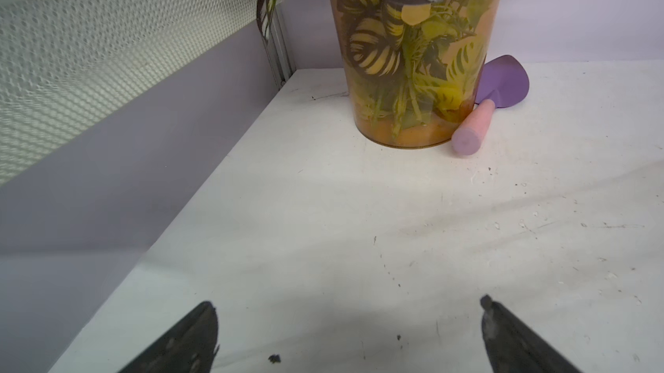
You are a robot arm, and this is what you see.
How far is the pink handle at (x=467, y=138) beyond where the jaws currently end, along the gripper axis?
17.1 cm
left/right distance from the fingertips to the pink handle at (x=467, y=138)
right by 10.7 cm
